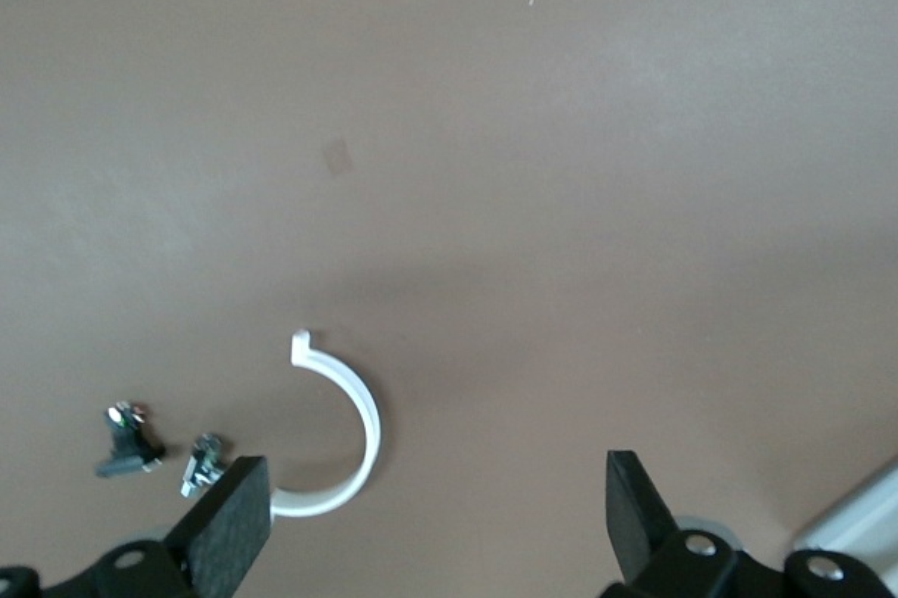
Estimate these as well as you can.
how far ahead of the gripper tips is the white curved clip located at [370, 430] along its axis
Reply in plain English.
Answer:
The forward offset of the white curved clip located at [370, 430] from the gripper's fingertips along the gripper's pointing direction is 14.1 in.
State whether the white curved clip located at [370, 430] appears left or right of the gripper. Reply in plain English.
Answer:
Aligning the TCP with the white curved clip located at [370, 430] requires a shift to the left.
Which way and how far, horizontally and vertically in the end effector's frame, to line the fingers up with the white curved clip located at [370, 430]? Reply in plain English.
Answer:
The in-plane displacement from the gripper axis to the white curved clip located at [370, 430] amounts to 3.5 in to the left and 5.4 in down.
